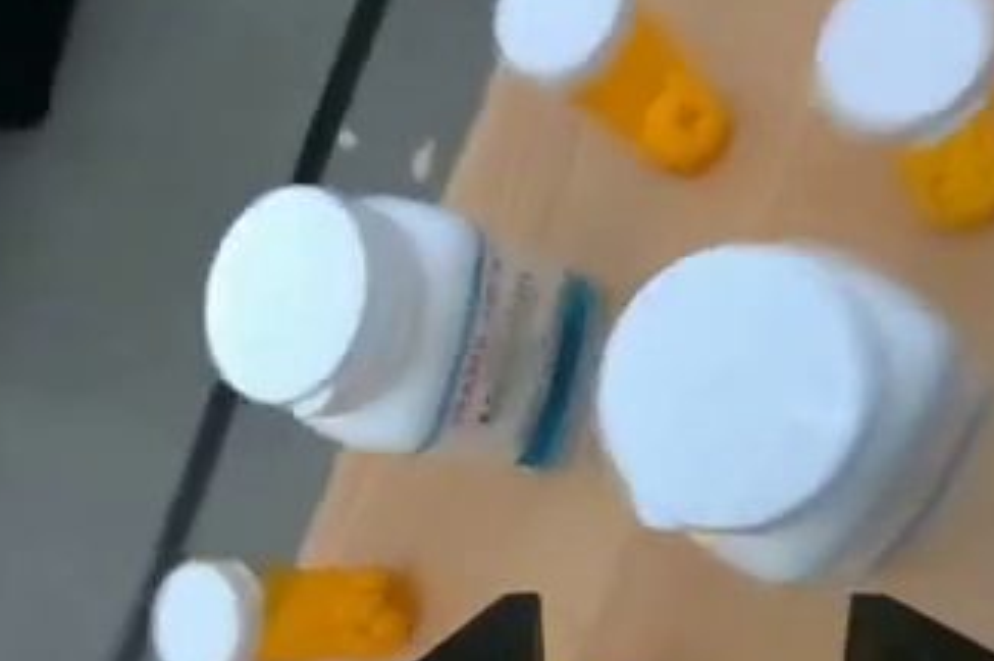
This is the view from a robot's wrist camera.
Input: If a person looks straight into the lens, is the bottle seen at x=393, y=328 on their left side relative to the white cap seen at x=741, y=368?
Output: no
Input: From the camera's viewpoint, would 'go left of the bottle seen at x=393, y=328' be a good hint for finding the white cap seen at x=741, y=368?
Output: no
